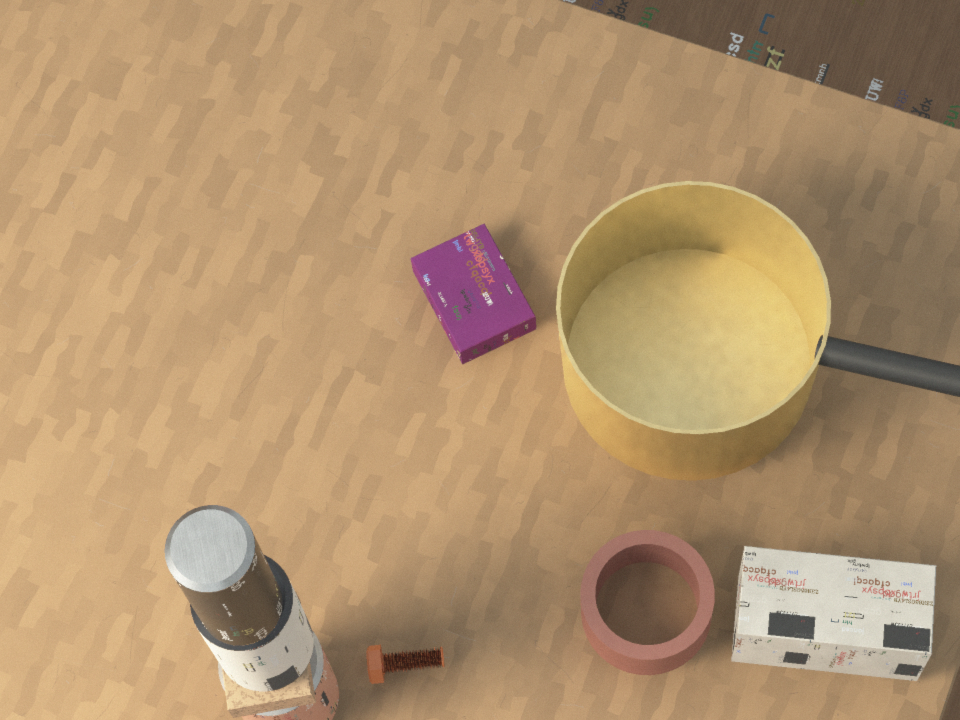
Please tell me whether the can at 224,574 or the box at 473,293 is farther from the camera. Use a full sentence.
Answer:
Checking the can at 224,574 against the box at 473,293, the farther from the camera turns out to be the box.
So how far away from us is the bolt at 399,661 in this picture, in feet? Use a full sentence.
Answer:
Along the camera's viewing axis, the bolt at 399,661 is 5.6 ft out.
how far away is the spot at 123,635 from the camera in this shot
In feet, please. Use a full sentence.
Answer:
Along the camera's viewing axis, the spot at 123,635 is 5.7 ft out.
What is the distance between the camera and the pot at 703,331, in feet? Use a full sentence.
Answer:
Seen from the camera, the pot at 703,331 lies at a depth of 5.9 ft.
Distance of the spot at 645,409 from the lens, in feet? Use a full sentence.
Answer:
The spot at 645,409 has a depth from the camera of 5.8 ft.
